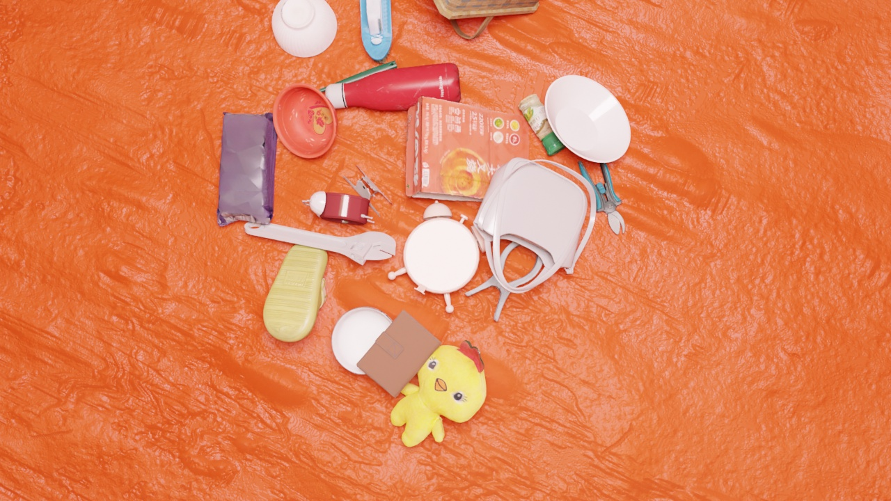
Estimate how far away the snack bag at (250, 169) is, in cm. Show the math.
Opposite edges: (250, 114), (245, 220)
Actual size across the line of sight ≈ 18.9 cm
Size in the image = sqrt((250 - 245)^2 + (220 - 114)^2) = 106 px
Focal length ≈ 640 px
Depth = focal length * actual size / size in the image = 640 * 18.9 / 106 = 114.1 cm
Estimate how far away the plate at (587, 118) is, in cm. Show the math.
Opposite edges: (587, 77), (587, 160)
Actual size across the line of sight ≈ 14.5 cm
Size in the image = 160 - 77 = 83 px
Depth = focal length * actual size / size in the image = 640 * 14.5 / 83 = 111.8 cm
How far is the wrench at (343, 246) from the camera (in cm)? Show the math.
Opposite edges: (246, 233), (396, 244)
Actual size across the line of sight ≈ 26.2 cm
Size in the image = sqrt((396 - 246)^2 + (244 - 233)^2) = 150 px
Depth = focal length * actual size / size in the image = 640 * 26.2 / 150 = 111.8 cm
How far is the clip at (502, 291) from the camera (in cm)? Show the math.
Opposite edges: (542, 260), (493, 315)
Actual size across the line of sight ≈ 12.9 cm
Size in the image = sqrt((542 - 493)^2 + (315 - 260)^2) = 74 px
Depth = focal length * actual size / size in the image = 640 * 12.9 / 74 = 111.6 cm
